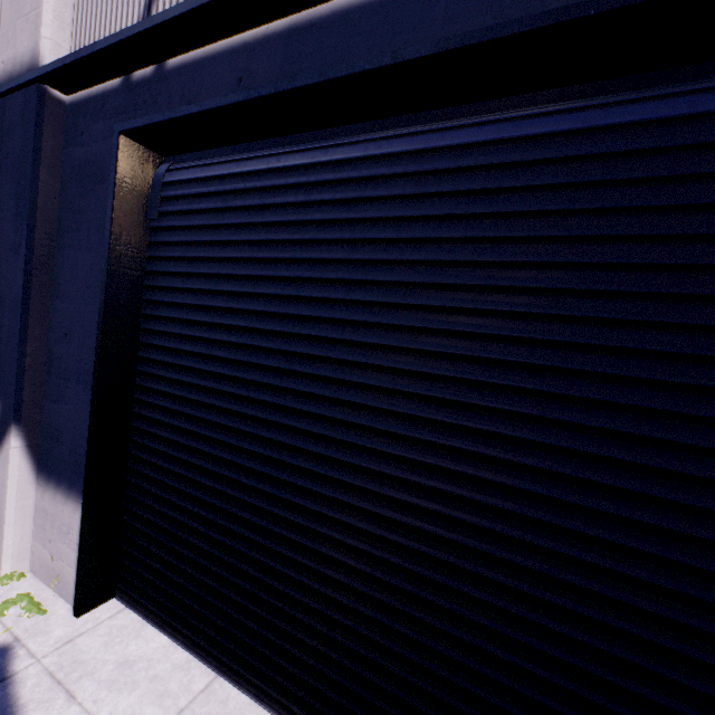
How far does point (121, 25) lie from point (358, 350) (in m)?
3.62

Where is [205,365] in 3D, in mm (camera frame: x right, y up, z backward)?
(-1300, -71, -3047)

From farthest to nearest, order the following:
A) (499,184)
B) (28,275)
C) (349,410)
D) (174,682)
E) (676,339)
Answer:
(28,275), (174,682), (349,410), (499,184), (676,339)

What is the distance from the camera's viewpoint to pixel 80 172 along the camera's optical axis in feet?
11.2

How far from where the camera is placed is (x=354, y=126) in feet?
8.29

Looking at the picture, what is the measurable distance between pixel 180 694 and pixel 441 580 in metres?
2.33

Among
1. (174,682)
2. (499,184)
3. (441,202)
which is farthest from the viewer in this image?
(174,682)

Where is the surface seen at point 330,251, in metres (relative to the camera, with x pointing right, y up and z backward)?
(-0.19, 0.74, -2.50)

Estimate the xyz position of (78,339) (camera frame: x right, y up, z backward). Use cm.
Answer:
(-265, 18, -340)

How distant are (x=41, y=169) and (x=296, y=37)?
2.89 meters

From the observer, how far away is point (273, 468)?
8.89ft

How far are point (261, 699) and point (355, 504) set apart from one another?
1.83m

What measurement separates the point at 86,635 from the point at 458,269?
14.2 feet

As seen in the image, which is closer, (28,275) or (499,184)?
(499,184)

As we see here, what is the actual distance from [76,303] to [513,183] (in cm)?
386

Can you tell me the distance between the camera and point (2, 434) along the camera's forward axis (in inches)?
143

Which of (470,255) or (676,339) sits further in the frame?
(470,255)

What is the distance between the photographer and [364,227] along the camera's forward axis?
238 centimetres

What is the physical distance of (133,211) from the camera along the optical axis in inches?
128

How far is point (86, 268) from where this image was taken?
3.35 metres

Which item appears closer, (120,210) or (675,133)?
(675,133)

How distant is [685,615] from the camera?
1638mm

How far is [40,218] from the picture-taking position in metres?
3.48
